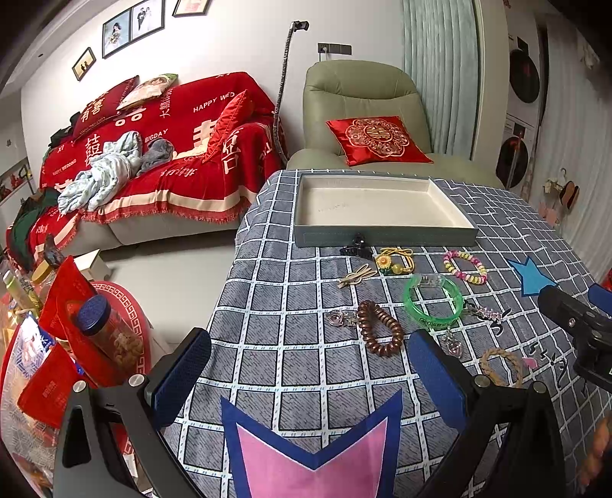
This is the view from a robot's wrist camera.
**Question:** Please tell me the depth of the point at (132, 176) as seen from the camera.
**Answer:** 39.1 in.

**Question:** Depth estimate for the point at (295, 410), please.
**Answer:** 6.6 in.

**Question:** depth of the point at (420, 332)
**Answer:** 3.9 in.

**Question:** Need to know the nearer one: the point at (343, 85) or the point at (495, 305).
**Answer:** The point at (495, 305).

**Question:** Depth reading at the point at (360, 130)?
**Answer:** 39.0 in.

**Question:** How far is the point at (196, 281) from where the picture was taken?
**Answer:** 42.4 in.

